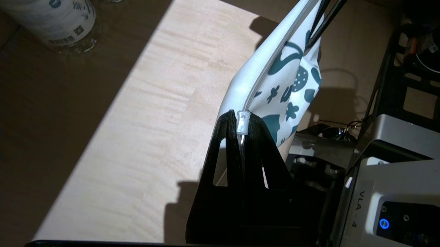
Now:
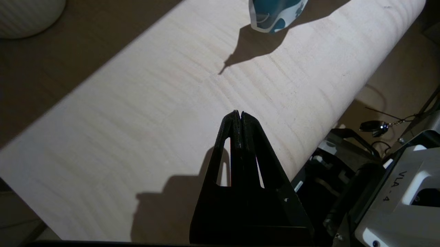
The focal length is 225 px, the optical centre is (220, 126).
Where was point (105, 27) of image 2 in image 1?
[18, 209]
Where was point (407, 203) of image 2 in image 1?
[370, 229]
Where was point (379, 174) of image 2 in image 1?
[345, 193]
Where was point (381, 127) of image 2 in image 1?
[339, 133]
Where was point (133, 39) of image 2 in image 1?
[50, 211]
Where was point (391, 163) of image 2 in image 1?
[351, 182]
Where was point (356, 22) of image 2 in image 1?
hidden
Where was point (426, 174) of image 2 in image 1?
[379, 195]
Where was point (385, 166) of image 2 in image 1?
[347, 186]
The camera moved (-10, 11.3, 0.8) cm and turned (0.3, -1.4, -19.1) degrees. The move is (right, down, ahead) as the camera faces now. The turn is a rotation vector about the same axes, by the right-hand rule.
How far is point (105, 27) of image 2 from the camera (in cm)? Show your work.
Same point in image 1: (18, 209)
Lens distortion: small
Without the rotation = (18, 209) rotated by (-0.3, 1.4, 19.1) degrees = (12, 140)
Parallax in y = 140 - 27 = 113 px
Pixels from centre = 140 - 126 = 14 px
Depth = (focal length * move down - pixels from centre * move ahead) / parallax = (225 * 11.3 - 14 * 0.8) / 113 = (2542.5 - 11.2) / 113 = 2531.3 / 113 = 22.4 cm
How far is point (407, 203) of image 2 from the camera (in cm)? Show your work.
Same point in image 1: (370, 229)
Lens distortion: small
Without the rotation = (370, 229) rotated by (-0.3, 1.4, 19.1) degrees = (335, 277)
Parallax in y = 277 - 203 = 74 px
Pixels from centre = 277 - 126 = 151 px
Depth = (focal length * move down - pixels from centre * move ahead) / parallax = (225 * 11.3 - 151 * 0.8) / 74 = (2542.5 - 120.8) / 74 = 2421.7 / 74 = 32.7 cm
